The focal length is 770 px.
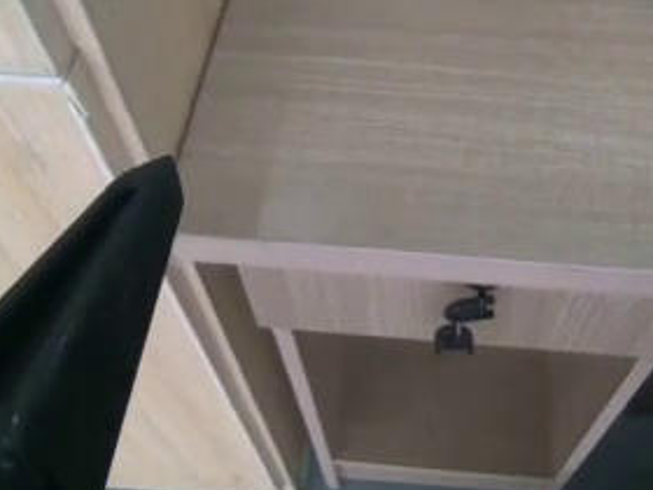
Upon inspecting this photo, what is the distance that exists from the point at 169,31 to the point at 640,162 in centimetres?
25.9

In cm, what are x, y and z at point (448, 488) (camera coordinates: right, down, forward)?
(15.6, 31.2, 99.8)

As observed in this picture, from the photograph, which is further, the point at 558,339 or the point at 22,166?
the point at 558,339

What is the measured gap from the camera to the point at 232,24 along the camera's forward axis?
478mm

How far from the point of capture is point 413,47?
0.461 metres

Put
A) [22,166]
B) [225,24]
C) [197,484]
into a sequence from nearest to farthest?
[22,166] → [225,24] → [197,484]

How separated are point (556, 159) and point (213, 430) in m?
0.431

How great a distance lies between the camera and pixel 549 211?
39.6 centimetres

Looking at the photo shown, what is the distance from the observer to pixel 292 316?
509mm

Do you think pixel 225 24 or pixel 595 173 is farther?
pixel 225 24

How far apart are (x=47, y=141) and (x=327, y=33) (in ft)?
0.614

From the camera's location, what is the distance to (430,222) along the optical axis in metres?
0.398

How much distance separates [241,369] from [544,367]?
47.3cm

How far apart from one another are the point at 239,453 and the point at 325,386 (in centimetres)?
10.4

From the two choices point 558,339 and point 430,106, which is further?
point 558,339

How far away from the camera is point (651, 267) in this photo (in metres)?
0.376

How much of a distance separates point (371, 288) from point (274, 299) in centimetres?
7.3

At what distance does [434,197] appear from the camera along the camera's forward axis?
40.5cm

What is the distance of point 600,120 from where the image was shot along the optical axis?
0.426 m

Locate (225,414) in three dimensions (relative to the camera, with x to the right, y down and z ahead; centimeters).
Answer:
(-8.4, 14.2, 66.9)

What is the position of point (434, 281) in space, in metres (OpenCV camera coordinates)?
(0.059, 0.020, 0.424)

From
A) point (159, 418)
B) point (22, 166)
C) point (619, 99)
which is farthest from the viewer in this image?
point (159, 418)

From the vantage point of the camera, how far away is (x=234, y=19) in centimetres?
48.0
